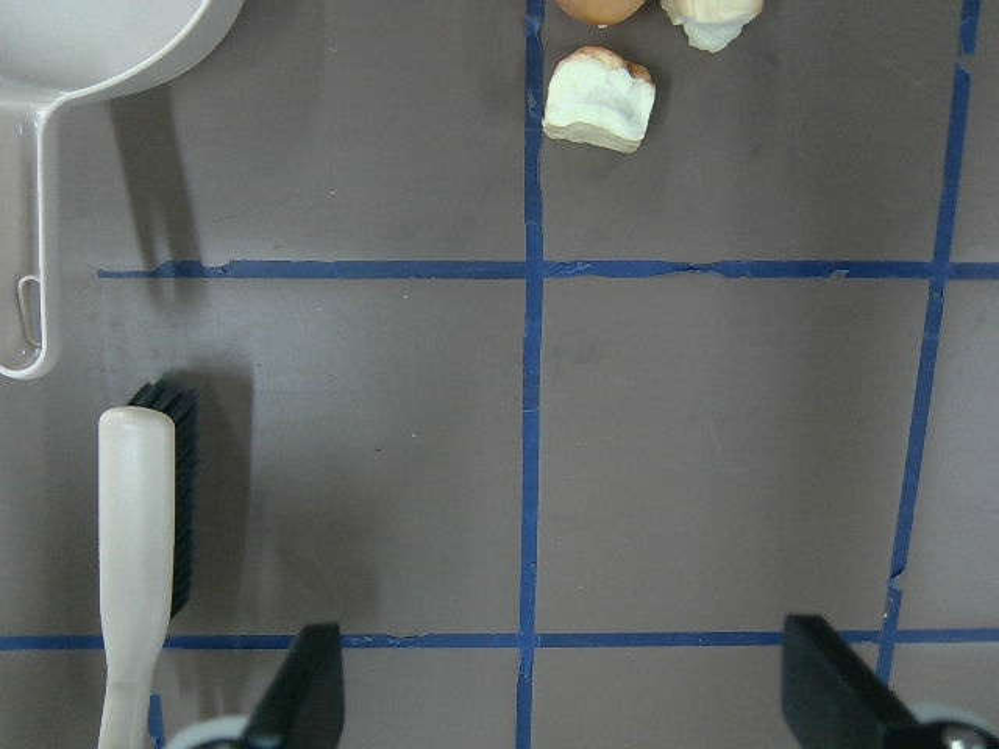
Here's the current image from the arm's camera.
Query: What's the horizontal offset of the handle near column 28, row 284 from the tool tip in this view? Tell me briefly.
Result: From here, 239mm to the left.
Query: In this wrist-cam shot, should you move up or down to point straight at the handle near column 28, row 284? Tell me briefly.
Result: In the picture, up.
Query: Suppose you drive the end effector forward by 310mm. Would you still come up short of the handle near column 28, row 284?
Result: nope
